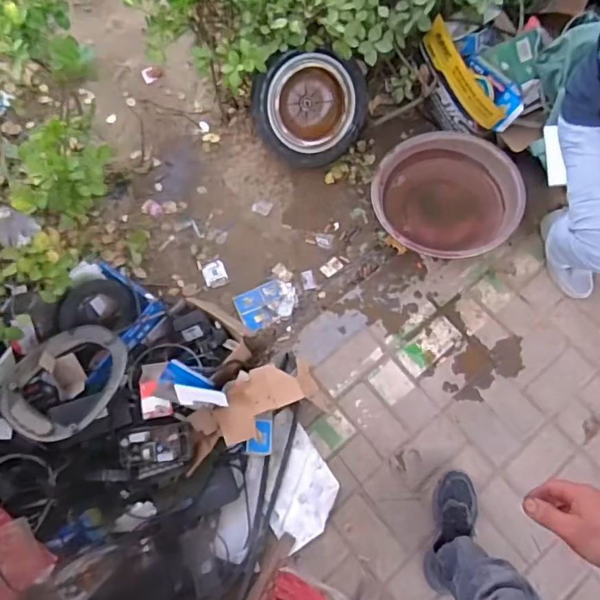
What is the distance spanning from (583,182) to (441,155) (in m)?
0.441

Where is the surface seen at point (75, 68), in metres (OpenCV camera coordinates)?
(-0.482, -0.497, 1.090)

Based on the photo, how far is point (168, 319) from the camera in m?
1.255

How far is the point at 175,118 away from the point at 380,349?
97.0 centimetres

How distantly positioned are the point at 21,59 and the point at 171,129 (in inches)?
20.93

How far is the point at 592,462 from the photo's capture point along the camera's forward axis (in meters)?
1.189

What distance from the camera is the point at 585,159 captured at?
101.5 cm

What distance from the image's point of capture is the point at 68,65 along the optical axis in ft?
3.569

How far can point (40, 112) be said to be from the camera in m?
1.587

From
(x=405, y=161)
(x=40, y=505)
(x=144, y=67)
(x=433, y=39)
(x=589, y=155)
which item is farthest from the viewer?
(x=144, y=67)

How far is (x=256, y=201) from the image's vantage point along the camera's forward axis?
1.485 m

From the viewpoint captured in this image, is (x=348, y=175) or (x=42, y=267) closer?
(x=42, y=267)

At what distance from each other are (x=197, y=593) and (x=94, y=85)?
4.887 ft

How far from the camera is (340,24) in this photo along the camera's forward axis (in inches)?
44.65

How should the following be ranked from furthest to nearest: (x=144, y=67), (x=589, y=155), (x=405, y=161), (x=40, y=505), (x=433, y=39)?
1. (x=144, y=67)
2. (x=405, y=161)
3. (x=433, y=39)
4. (x=40, y=505)
5. (x=589, y=155)

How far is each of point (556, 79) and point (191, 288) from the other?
1.090 metres

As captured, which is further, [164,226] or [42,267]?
[164,226]

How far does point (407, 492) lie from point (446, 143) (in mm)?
914

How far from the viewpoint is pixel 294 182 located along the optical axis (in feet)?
4.836

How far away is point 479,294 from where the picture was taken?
1328 millimetres

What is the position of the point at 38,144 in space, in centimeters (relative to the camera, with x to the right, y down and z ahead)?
(-52.9, -31.4, 103.0)

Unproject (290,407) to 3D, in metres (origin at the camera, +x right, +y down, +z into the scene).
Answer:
(-0.022, 0.270, 1.247)

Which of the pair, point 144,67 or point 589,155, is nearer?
point 589,155
